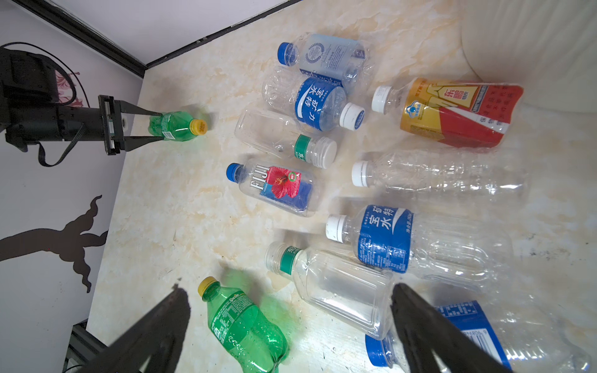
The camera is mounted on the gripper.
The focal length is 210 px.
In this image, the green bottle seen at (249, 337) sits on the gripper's left.
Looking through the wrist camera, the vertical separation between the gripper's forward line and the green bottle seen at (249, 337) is 20 cm down.
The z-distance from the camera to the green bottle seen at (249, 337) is 27 cm.
